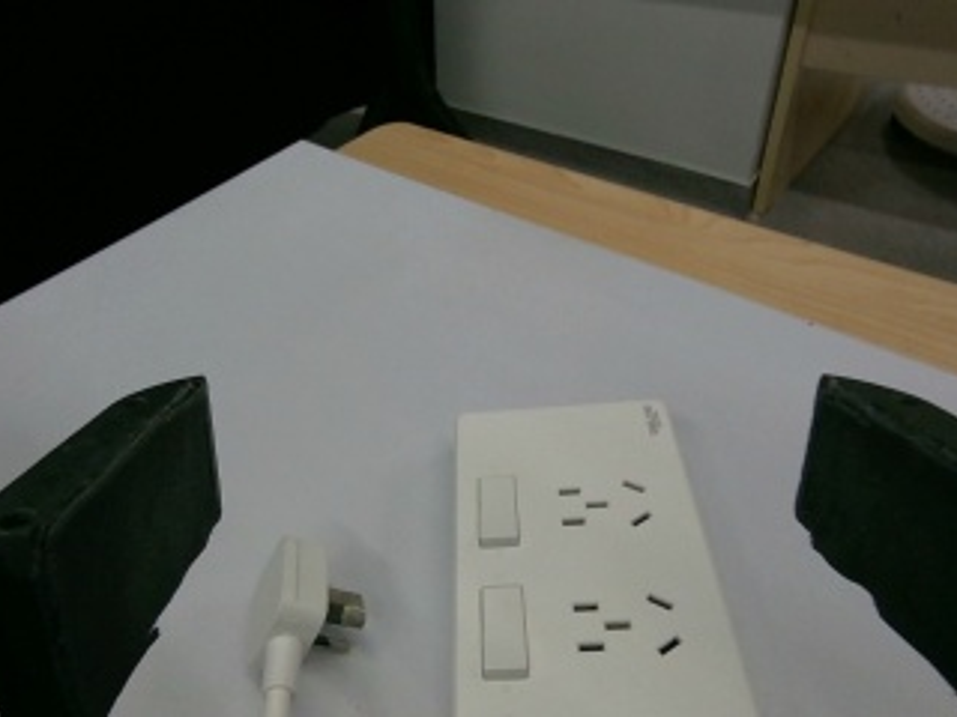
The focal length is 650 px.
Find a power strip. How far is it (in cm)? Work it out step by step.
Pixel: (596, 584)
Edge pixels: (459, 558), (710, 558)
Span in the image = 710 - 459 = 251 px
Physical span ≈ 8.3 cm
Depth = focal length * physical span / span in the image = 650 * 8.3 / 251 = 21.5 cm
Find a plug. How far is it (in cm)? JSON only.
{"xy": [300, 598], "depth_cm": 20.7}
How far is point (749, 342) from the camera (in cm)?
31.3
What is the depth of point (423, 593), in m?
0.242
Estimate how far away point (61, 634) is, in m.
0.061
